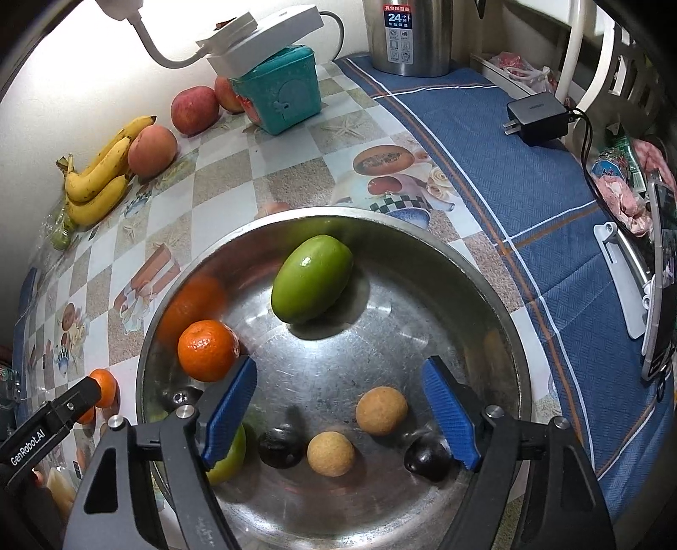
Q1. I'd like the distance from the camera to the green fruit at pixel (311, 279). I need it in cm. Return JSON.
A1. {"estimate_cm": 13.8}

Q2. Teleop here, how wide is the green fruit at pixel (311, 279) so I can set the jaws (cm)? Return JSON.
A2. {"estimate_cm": 3.6}

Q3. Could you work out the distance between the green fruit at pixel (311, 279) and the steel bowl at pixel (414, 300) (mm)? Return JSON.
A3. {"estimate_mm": 64}

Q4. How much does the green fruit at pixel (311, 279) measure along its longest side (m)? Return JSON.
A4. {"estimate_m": 0.056}

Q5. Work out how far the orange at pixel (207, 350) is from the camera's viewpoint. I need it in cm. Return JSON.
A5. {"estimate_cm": 13.3}

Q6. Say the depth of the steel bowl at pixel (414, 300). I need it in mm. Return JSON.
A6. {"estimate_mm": 153}

